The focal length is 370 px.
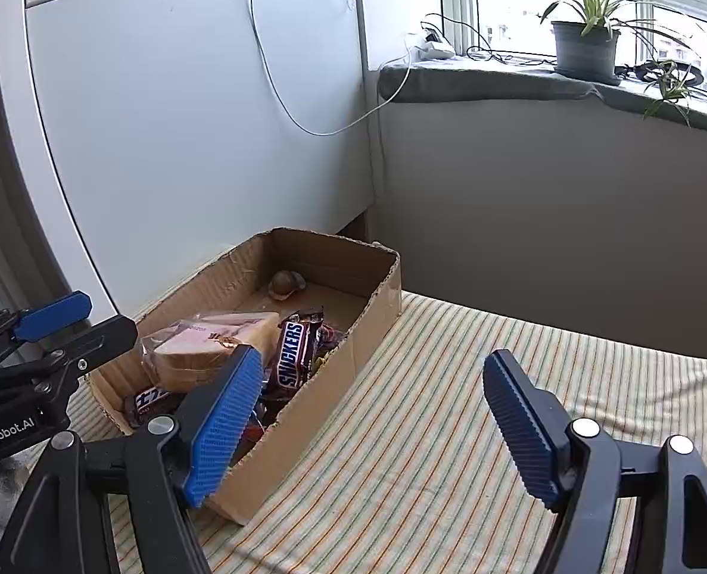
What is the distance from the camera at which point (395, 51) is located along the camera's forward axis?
2.414ft

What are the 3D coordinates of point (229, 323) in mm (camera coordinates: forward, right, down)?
(278, -98, 29)

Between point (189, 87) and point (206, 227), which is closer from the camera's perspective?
point (189, 87)

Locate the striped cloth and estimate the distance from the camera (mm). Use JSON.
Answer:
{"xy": [457, 417], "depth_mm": 255}

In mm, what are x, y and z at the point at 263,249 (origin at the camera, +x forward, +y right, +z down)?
(395, -99, -40)

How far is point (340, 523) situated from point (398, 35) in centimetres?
92.2

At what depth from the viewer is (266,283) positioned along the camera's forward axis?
0.406 metres

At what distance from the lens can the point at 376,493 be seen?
8.49 inches

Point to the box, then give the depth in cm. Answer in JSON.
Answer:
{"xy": [308, 417], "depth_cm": 23.3}

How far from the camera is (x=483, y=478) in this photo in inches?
8.36

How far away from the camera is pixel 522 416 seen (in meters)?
0.082

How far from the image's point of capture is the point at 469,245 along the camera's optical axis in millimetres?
767

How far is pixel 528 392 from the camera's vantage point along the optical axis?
8.7 centimetres

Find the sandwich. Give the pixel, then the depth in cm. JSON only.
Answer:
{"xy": [207, 345], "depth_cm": 23.1}

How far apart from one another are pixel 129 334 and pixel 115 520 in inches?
6.60

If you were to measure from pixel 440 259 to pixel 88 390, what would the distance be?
73.7cm

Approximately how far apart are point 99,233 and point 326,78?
47.2 cm

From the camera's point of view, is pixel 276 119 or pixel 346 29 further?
pixel 346 29

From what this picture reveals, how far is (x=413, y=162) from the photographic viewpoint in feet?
2.415
